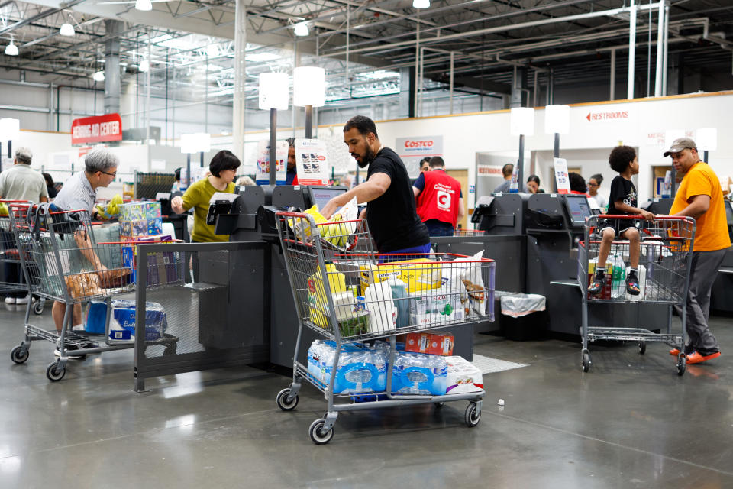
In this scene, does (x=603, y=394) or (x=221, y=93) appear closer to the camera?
(x=603, y=394)

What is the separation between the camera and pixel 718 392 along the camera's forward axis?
4.40m

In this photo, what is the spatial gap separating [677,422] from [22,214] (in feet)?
16.1

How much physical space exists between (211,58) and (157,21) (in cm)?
242

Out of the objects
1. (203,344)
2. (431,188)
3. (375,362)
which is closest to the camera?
(375,362)

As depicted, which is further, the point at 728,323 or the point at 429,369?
the point at 728,323

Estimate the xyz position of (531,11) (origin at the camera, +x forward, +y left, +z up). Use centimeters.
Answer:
(1495, -358, 507)

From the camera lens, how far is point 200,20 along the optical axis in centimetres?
1608

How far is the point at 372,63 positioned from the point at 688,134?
1010 centimetres

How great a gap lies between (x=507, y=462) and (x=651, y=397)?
164cm

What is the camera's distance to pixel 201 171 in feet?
32.3

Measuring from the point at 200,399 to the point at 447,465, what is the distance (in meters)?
1.63

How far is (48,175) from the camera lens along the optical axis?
9711 millimetres

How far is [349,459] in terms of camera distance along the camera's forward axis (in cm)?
306

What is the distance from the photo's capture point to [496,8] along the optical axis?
50.9ft

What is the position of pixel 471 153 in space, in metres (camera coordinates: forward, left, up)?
(14.03, -2.15, 1.87)

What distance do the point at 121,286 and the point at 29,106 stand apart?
2378 centimetres

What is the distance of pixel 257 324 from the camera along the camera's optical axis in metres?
4.53

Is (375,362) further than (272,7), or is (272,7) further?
(272,7)

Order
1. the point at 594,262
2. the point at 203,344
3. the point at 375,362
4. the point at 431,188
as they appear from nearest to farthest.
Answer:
the point at 375,362 → the point at 203,344 → the point at 594,262 → the point at 431,188

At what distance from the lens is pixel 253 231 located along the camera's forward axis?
4664mm

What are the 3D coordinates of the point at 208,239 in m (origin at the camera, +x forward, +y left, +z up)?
(4.90, 1.13, 0.04)

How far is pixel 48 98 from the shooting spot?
84.4 ft
